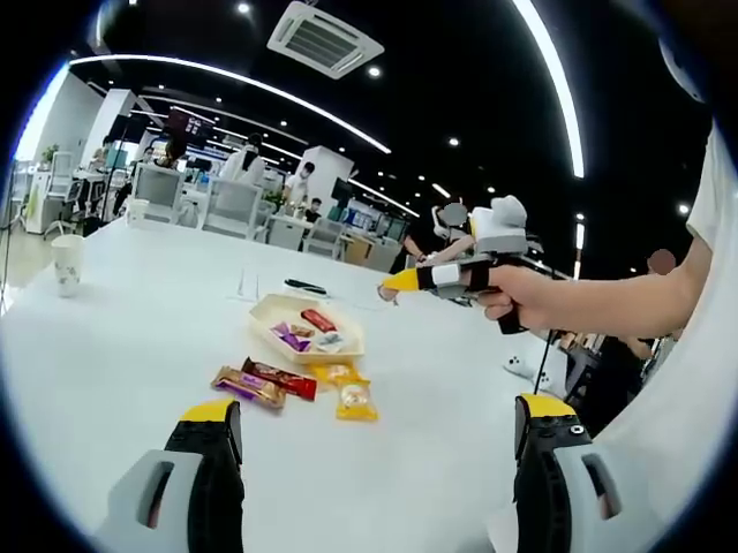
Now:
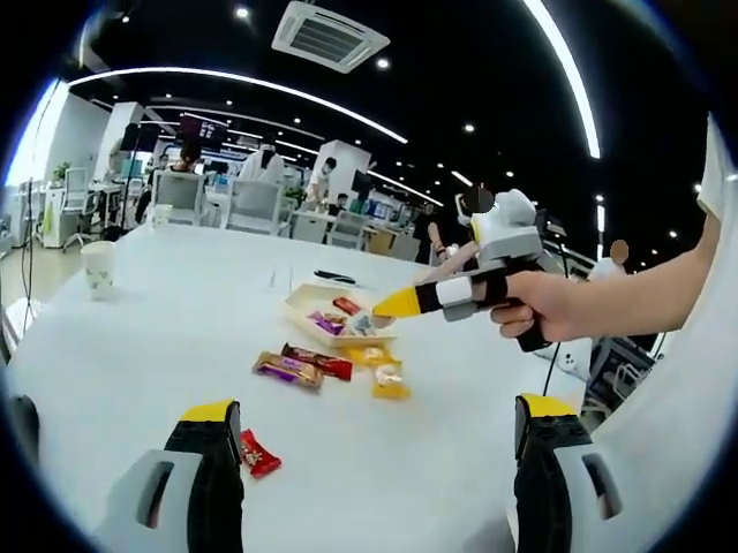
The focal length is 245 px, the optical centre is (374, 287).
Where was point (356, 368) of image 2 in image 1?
[321, 386]
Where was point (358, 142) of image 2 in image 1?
[341, 149]
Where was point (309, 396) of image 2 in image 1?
[270, 417]
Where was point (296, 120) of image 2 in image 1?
[283, 123]
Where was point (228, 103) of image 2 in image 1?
[218, 100]
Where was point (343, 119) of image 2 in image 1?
[328, 125]
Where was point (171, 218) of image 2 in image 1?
[147, 214]
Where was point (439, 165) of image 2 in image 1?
[421, 177]
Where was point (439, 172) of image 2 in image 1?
[420, 184]
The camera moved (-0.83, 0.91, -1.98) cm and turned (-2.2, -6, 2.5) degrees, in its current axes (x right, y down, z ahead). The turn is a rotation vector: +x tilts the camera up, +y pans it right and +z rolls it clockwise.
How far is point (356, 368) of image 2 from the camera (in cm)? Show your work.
In image 1: (321, 386)
Lens distortion: too large to triangulate
Depth ~ 33.5 cm
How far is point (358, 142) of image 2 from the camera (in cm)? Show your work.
In image 1: (341, 149)
Lens distortion: too large to triangulate
Depth ~ 497.4 cm
